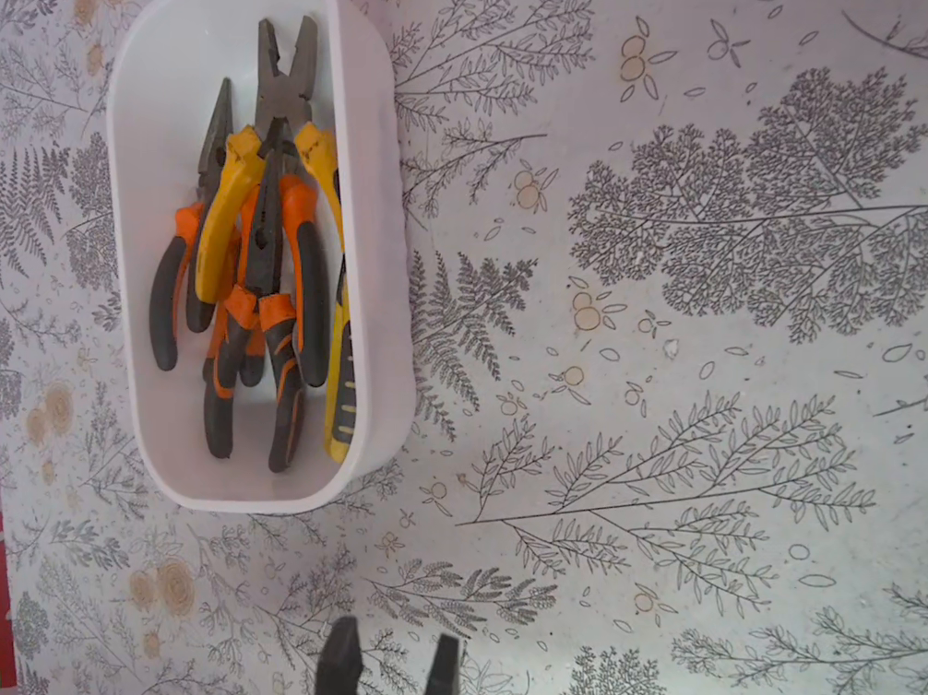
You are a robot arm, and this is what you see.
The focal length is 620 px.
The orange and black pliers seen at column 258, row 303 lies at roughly 34.7 centimetres from the camera.
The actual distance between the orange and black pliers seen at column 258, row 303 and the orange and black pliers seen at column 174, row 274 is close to 5.1 centimetres.
